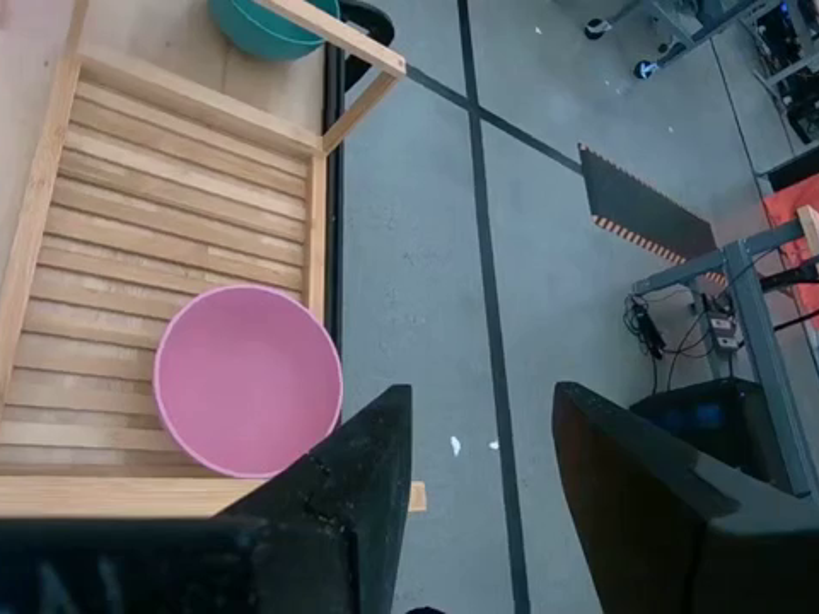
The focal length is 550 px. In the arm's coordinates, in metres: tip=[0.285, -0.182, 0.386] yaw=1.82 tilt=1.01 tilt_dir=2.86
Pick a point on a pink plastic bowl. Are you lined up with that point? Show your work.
Pink plastic bowl: pixel (248, 365)
Spot straight below the gripper: (90, 533)
Error right in the picture ≈ 0.085 m
Error up in the picture ≈ 0.138 m
Picture right, in the arm's axes = (cos(yaw), sin(yaw)) = (cos(1.82), sin(1.82)) = (-0.247, 0.969)
Picture up, in the arm's axes = (-sin(yaw), cos(yaw)) = (-0.969, -0.247)
Move = error right × picture right + error up × picture up = 0.085 × (-0.247, 0.969) + 0.138 × (-0.969, -0.247) = (-0.155, 0.048) m
New position = tip + move = (0.285, -0.182) + (-0.155, 0.048) = (0.130, -0.134) m
Distance to move = √((-0.155)² + 0.048²) = 0.162 m
Lined up (within 0.02 m)? 0.162 ≥ 0.02, so no
